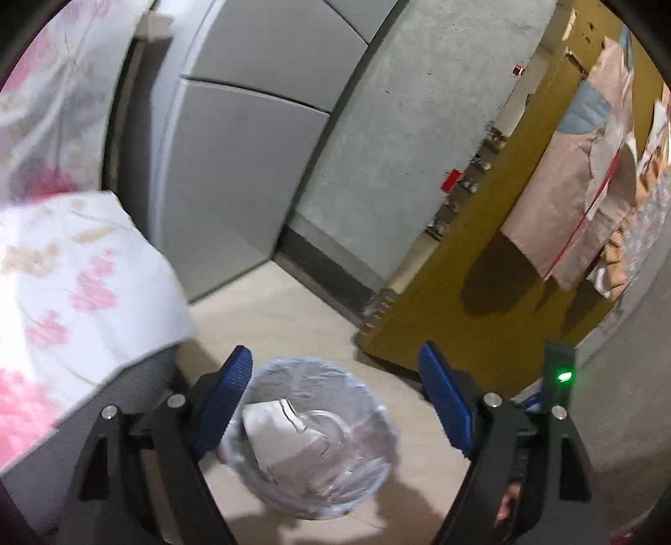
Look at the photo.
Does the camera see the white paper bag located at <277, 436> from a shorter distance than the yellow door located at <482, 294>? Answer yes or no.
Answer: yes
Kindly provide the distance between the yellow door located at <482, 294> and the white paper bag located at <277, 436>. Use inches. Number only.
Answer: 22.3
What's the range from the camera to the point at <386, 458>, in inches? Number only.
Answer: 13.5
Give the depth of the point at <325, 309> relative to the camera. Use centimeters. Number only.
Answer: 96.2
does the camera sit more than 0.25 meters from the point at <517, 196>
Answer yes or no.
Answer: yes
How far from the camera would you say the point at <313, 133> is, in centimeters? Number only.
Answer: 67.2
